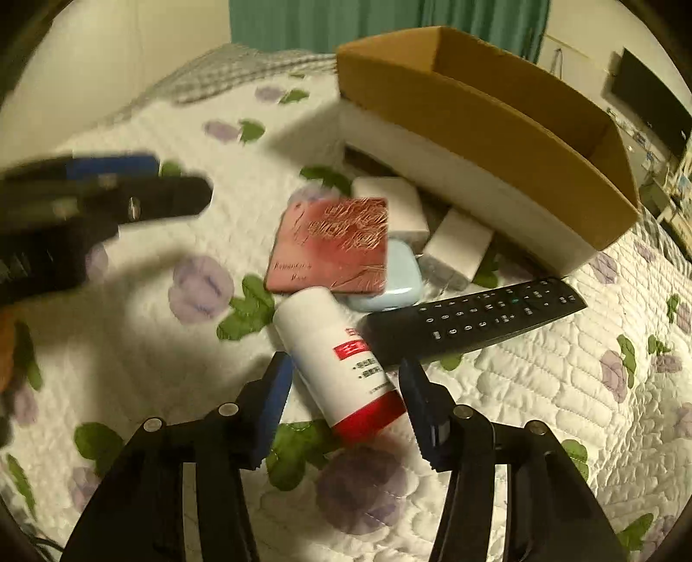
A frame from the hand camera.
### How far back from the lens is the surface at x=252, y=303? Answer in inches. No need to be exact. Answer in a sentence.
Measured from the camera, the surface at x=252, y=303 is 6 inches away.

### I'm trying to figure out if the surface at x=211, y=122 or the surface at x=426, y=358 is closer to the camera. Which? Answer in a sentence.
Depth-wise, of the surface at x=211, y=122 and the surface at x=426, y=358, the nearer is the surface at x=426, y=358.

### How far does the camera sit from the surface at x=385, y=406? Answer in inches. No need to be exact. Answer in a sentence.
The surface at x=385, y=406 appears at a camera distance of 4 inches.

